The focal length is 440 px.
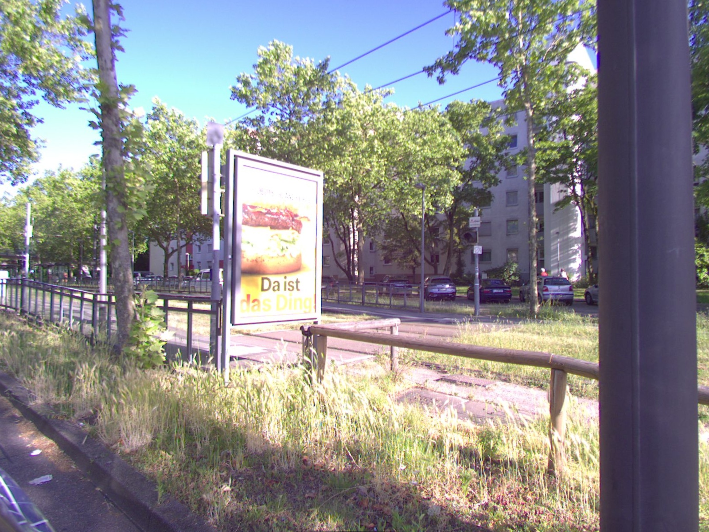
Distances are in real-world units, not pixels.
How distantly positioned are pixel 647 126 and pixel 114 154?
519cm

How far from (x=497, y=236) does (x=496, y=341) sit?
3791 centimetres

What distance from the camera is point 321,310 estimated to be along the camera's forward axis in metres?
5.95

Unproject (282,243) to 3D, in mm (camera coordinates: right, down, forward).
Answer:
(-888, -269, 5489)

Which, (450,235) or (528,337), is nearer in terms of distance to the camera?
(528,337)

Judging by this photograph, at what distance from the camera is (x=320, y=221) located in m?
5.92

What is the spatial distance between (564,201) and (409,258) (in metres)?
16.2

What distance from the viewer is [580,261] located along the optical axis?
121 ft

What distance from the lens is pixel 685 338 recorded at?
9008 mm

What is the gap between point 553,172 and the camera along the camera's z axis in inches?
1191

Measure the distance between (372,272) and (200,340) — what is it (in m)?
44.3

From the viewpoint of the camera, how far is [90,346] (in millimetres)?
8039

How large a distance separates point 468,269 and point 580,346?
38866 millimetres

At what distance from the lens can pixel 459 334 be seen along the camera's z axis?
1050 cm

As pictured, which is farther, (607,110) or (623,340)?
(623,340)

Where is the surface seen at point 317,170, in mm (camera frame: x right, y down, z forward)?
(-491, -1249, 5930)

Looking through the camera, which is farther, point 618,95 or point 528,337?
point 528,337

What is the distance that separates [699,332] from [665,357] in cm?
253

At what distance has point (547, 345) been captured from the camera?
7955 millimetres

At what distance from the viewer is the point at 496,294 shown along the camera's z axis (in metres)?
23.2

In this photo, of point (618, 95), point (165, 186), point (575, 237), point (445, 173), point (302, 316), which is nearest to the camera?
point (618, 95)

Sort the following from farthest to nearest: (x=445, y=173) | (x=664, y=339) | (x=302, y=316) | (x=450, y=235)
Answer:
(x=450, y=235)
(x=445, y=173)
(x=664, y=339)
(x=302, y=316)

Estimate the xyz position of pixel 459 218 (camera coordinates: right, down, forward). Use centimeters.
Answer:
(1066, -471, 4497)
